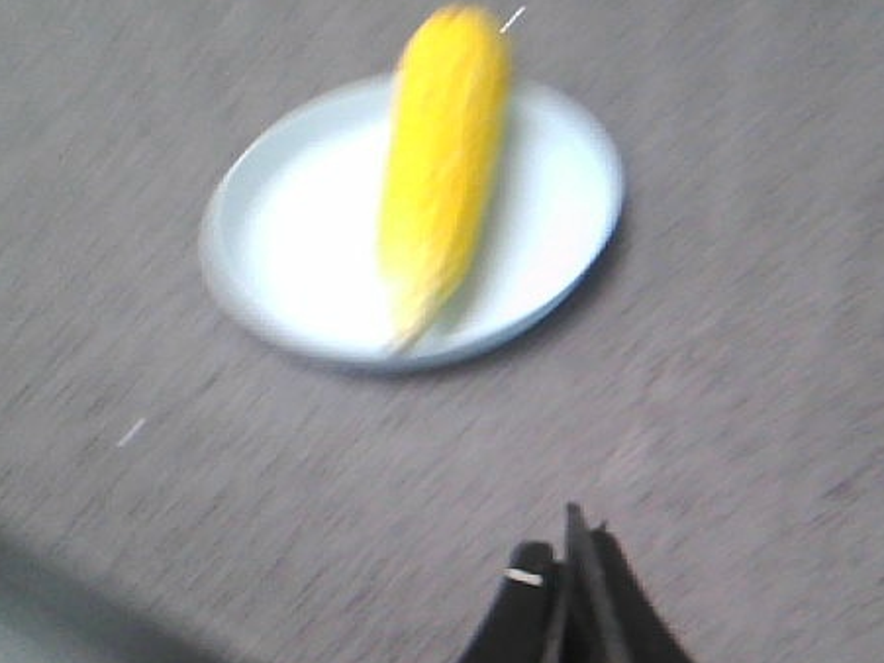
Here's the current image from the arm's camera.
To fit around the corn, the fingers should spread 4.7 cm.
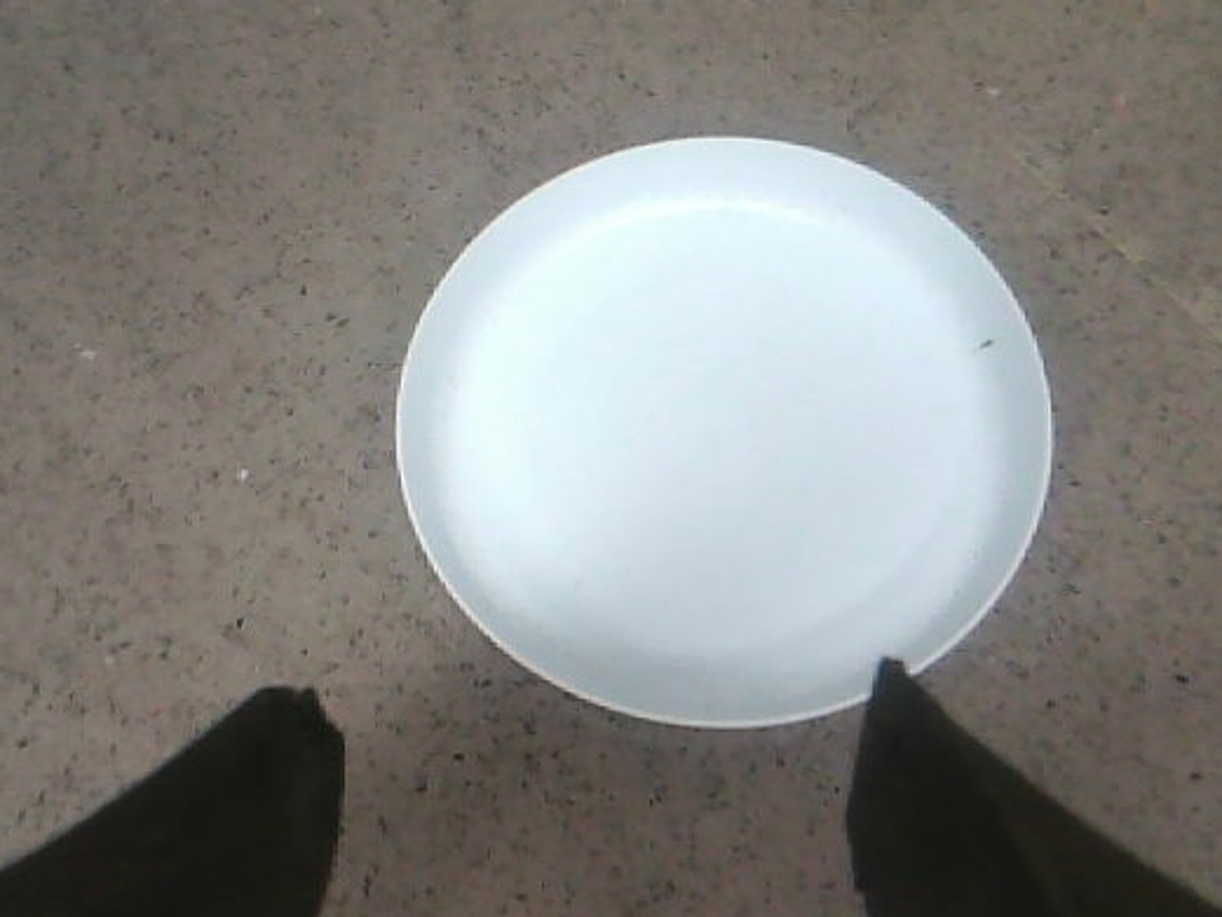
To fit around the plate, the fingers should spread 18.4 cm.
